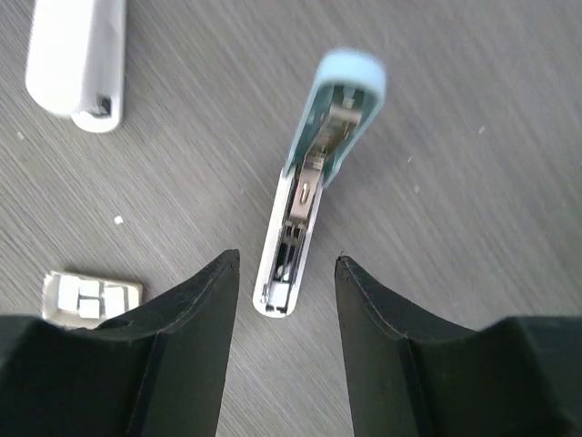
- the spot at pixel [57, 239] observed depth: 23.3 centimeters
- more remote of the spot at pixel [80, 74] and the spot at pixel [376, 289]: the spot at pixel [80, 74]
- the spot at pixel [223, 27] camera range: 23.3 centimeters
- farther from lens, the spot at pixel [393, 408] or the spot at pixel [218, 59]: the spot at pixel [218, 59]
- straight-line distance the spot at pixel [57, 239] to the spot at pixel [223, 27]: 17.7 centimeters
- the spot at pixel [505, 100] camera depth: 25.4 centimeters
